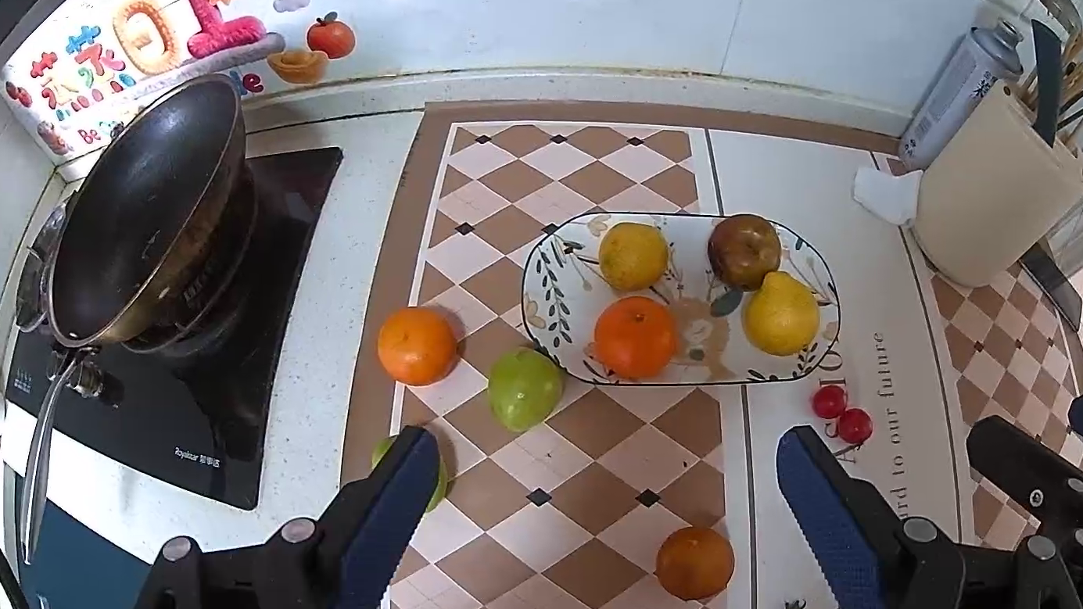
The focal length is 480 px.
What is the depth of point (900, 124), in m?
0.530
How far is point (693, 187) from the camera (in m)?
0.481
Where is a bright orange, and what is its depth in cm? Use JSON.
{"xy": [695, 561], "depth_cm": 28.0}
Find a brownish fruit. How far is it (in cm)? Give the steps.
Pixel: (743, 251)
Edges: (744, 214), (744, 290)
Apparent span = 290 - 214 = 76 px
True span ≈ 6.4 cm
Depth = focal length × true span / apparent span = 480 × 6.4 / 76 = 40.4 cm
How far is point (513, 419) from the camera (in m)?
0.332
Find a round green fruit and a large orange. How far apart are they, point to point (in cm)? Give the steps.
Round green fruit: at (525, 385), depth ≈ 33.2 cm
Large orange: at (634, 332), depth ≈ 34.4 cm
Offset across the image ≈ 8.6 cm
Depth offset = 34.4 - 33.2 = 1.2 cm
Total distance = √(offset across the image² + depth offset²) = √(8.6² + 1.2²) = 8.7 cm
